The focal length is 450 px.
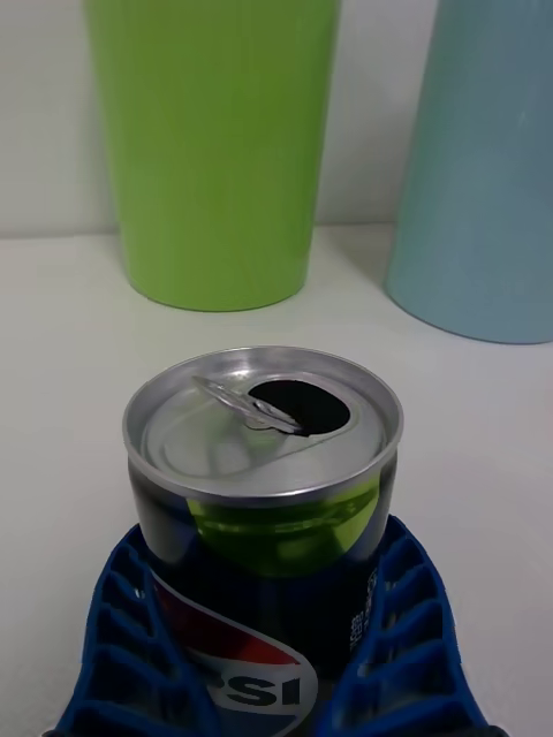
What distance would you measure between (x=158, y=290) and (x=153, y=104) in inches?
4.71

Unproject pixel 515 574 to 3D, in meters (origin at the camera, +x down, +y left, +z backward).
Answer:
(0.076, -0.090, -0.168)

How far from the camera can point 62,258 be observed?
38.9cm

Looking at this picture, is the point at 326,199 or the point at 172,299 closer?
the point at 172,299

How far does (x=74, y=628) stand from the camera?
0.473 feet

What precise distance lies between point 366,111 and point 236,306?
26.3 cm

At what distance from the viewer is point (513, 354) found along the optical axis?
30.5 cm

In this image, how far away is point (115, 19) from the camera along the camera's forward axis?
23.6 cm

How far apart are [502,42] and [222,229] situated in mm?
182

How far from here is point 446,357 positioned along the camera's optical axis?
29.7 centimetres

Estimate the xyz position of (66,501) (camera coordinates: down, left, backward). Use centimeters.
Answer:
(5.4, 8.6, -18.5)

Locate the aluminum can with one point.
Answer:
(265, 484)

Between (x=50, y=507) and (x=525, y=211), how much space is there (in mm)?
295

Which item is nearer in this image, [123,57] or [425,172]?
[123,57]

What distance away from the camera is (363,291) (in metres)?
0.37

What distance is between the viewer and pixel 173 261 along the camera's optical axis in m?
0.31

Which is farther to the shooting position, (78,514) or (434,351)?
(434,351)

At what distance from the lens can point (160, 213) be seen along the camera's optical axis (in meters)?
0.29
